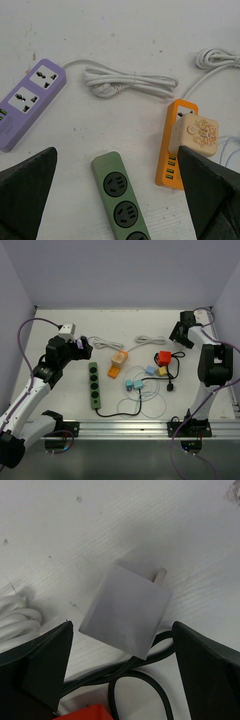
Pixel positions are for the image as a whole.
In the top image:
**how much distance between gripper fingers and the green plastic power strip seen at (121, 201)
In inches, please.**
7.3 inches

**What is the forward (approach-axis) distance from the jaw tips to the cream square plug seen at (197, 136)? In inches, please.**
3.7 inches

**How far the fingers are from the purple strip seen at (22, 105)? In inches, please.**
9.0 inches

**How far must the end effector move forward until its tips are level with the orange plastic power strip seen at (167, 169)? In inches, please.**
3.0 inches

